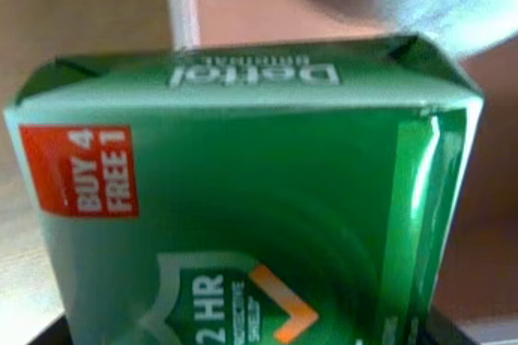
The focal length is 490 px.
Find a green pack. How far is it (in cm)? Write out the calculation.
Pixel: (245, 170)
Endpoints: (42, 223), (448, 223)
Apparent size = 448 - 42 = 406 px
Physical size: about 5.0 cm
Depth = focal length * physical size / apparent size = 490 * 5.0 / 406 = 6.0 cm
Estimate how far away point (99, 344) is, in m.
0.067
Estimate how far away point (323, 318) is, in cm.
6.6
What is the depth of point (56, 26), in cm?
22.5
